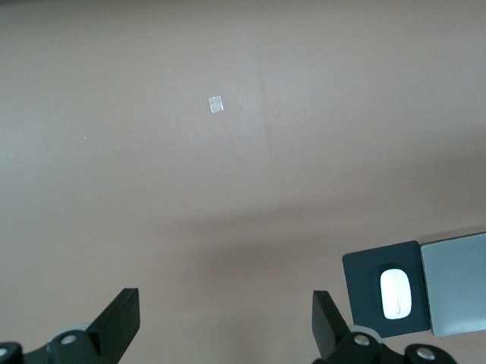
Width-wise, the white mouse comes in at 6.0 centimeters.
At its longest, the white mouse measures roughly 11.2 centimeters.
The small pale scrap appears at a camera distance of 59.0 centimeters.
